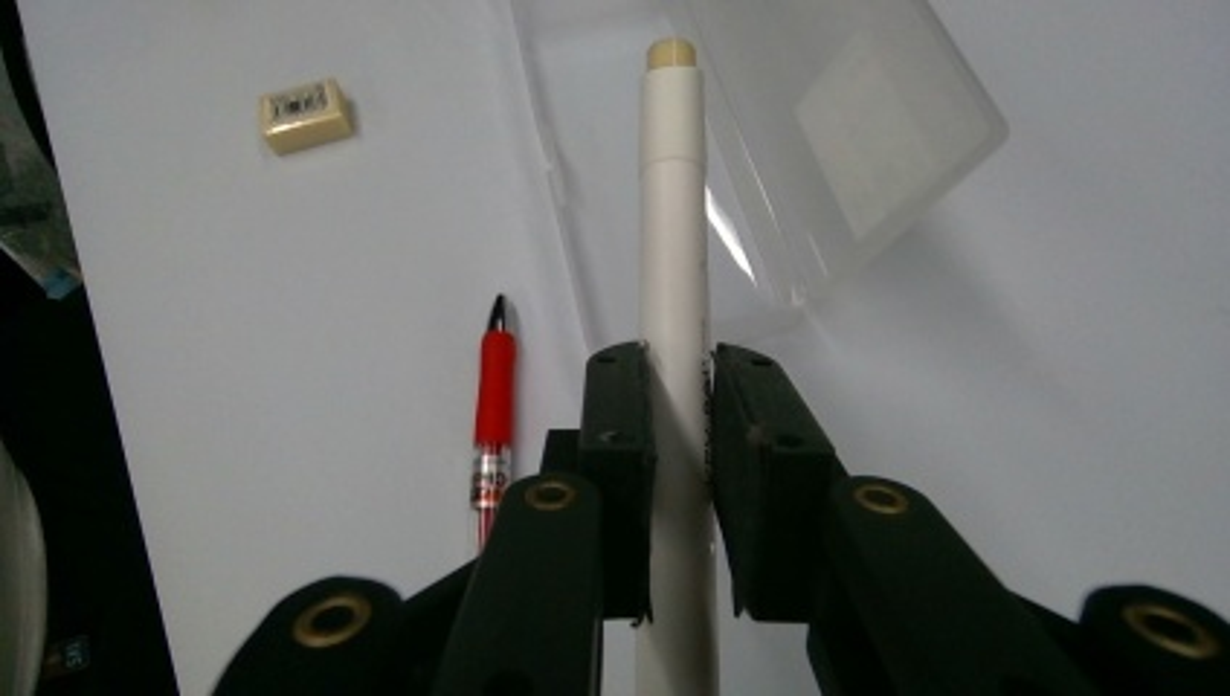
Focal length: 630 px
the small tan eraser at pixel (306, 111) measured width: 3.4 cm.
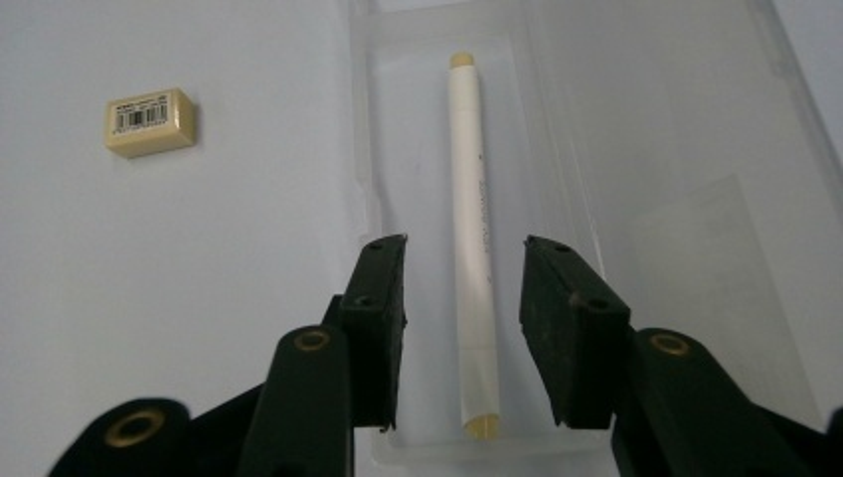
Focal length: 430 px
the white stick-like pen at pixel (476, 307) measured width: 1.3 cm.
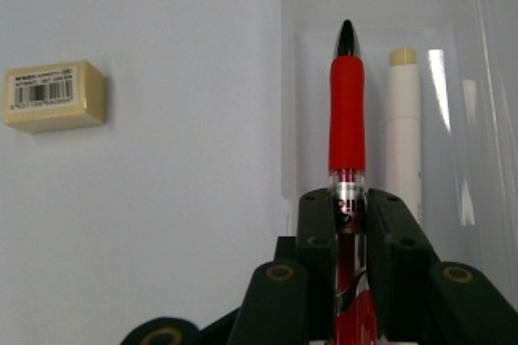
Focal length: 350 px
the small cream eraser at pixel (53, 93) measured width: 2.4 cm.
